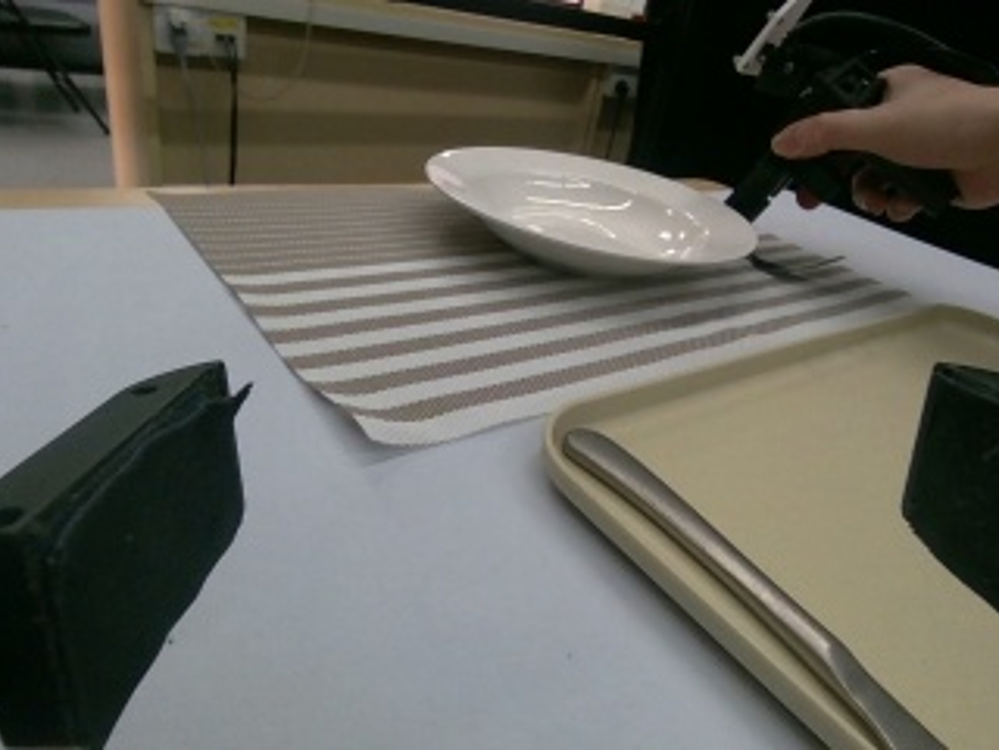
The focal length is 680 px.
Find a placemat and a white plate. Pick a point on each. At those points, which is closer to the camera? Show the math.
Placemat: pixel (447, 335), depth ≈ 31.1 cm
White plate: pixel (597, 217), depth ≈ 49.1 cm
Comparison: 31.1 < 49.1
Answer: placemat
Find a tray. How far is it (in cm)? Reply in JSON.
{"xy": [772, 432], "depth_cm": 28.2}
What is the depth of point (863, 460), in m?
0.276
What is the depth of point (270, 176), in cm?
157.0
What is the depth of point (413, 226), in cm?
43.3
